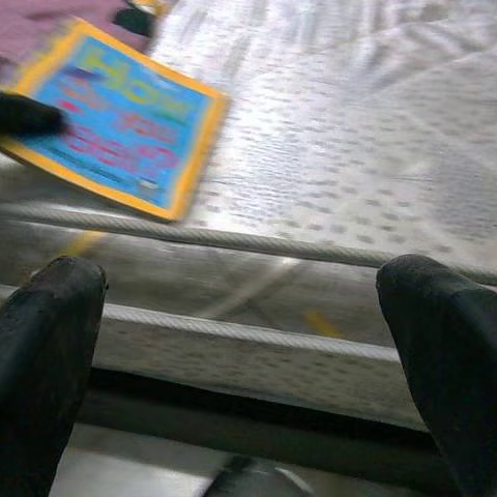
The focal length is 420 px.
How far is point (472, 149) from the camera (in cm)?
36.5
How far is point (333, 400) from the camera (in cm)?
40.0
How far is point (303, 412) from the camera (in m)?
0.443
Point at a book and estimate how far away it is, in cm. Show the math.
Location: (144, 121)
Edge pixels: (18, 75), (205, 158)
Size in pixels = sqrt((205 - 18)^2 + (158 - 75)^2) = 205 px
Actual size: about 17.3 cm
Depth = focal length * actual size / size in pixels = 420 * 17.3 / 205 = 35.4 cm
